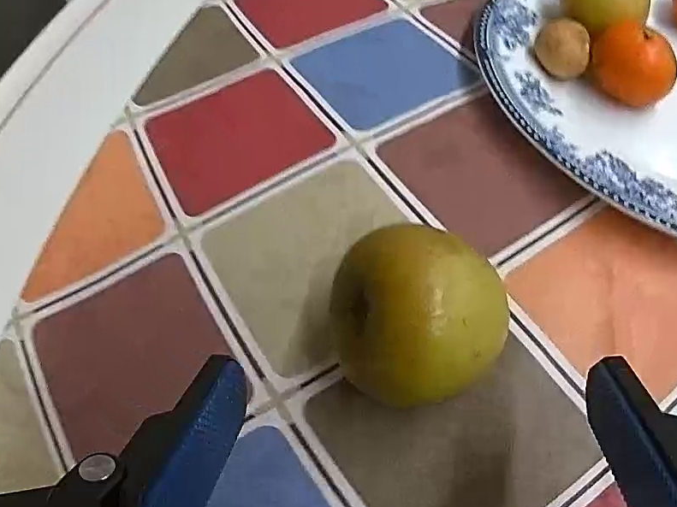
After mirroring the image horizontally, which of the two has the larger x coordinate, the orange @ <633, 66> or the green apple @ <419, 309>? the green apple
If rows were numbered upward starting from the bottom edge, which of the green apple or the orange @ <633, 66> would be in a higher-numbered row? the orange
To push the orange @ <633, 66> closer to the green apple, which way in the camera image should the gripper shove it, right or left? left
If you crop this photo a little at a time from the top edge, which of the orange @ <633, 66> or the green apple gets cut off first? the orange
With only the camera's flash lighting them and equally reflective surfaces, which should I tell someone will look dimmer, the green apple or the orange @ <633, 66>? the orange
